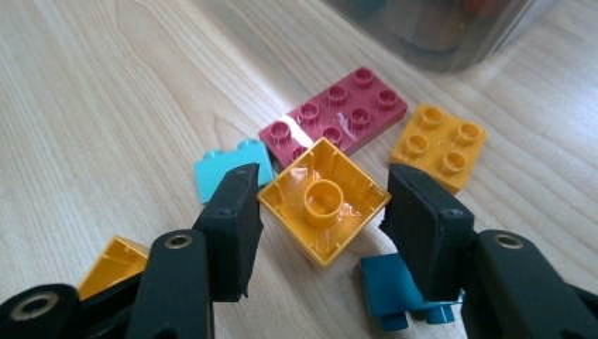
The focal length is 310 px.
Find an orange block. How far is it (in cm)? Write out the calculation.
Location: (439, 144)
Edges: (405, 130), (474, 163)
Size in the image = √((474 − 405)² + (163 − 130)²) = 76 px
Real size ≈ 3.1 cm
Depth = focal length × real size ÷ size in the image = 310 × 3.1 ÷ 76 = 12.6 cm
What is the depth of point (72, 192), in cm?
14.5
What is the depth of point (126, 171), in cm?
14.7
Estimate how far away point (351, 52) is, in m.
0.168
